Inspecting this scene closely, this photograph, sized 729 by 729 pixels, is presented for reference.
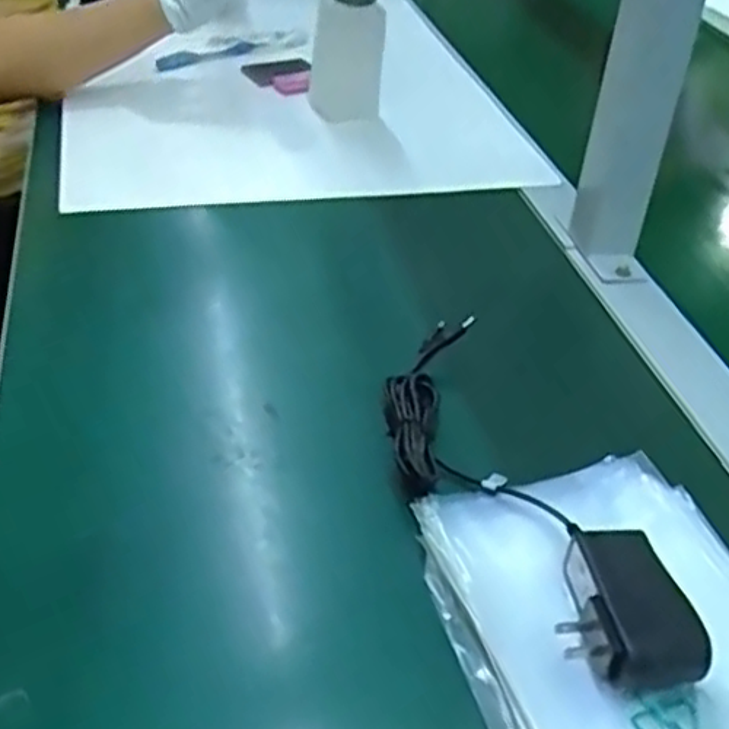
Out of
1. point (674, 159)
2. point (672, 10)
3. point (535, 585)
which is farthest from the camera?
point (674, 159)

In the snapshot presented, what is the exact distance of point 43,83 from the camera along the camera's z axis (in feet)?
2.630

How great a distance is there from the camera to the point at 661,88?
609mm

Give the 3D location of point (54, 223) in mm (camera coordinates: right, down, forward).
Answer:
(-234, -107, 686)

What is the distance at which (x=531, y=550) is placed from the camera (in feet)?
1.462

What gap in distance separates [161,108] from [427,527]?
571mm

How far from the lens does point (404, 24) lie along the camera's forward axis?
829 mm

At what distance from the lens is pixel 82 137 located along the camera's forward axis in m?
0.808

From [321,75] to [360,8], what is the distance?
8.1 cm

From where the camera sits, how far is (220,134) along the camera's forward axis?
84.4 cm

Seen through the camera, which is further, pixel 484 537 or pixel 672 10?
pixel 672 10

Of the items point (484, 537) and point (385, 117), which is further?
point (385, 117)

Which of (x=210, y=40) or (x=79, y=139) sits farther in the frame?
(x=210, y=40)

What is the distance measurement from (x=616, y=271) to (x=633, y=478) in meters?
0.225

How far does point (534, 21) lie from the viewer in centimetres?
158.1

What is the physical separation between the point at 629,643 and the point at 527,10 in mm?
1407

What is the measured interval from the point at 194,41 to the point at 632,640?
0.738 metres

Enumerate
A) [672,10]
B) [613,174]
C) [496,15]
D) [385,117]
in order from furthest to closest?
[496,15], [385,117], [613,174], [672,10]

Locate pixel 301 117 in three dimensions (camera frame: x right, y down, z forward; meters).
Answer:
(-0.062, -0.242, 0.877)

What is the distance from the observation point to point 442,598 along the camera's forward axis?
432mm

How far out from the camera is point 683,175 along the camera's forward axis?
2140 mm

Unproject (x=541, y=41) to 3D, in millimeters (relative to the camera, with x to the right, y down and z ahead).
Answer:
(323, -588, 1616)

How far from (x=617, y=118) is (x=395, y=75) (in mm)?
282
